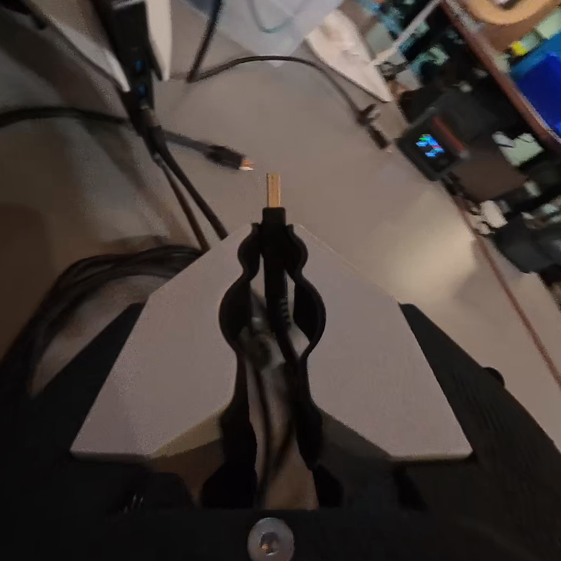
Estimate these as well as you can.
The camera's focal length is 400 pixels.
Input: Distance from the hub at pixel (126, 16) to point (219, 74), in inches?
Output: 9.1
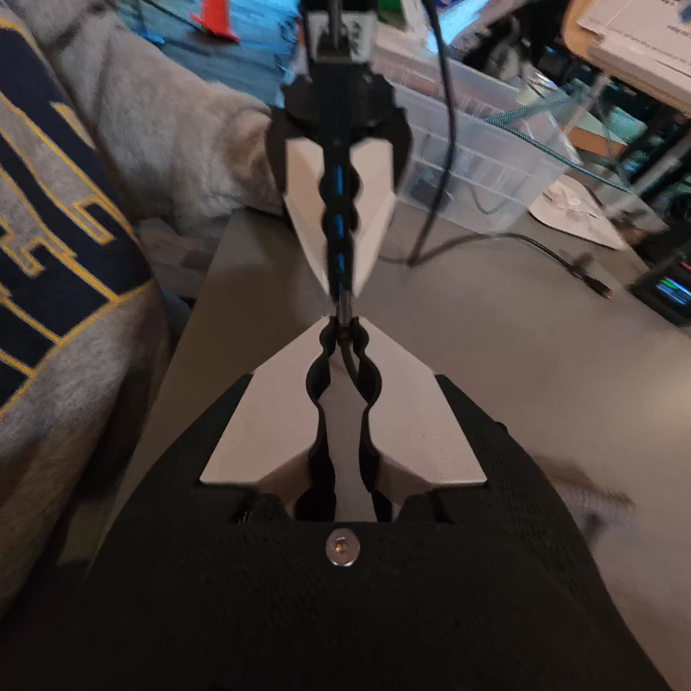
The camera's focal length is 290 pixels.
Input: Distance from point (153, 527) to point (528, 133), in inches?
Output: 20.9
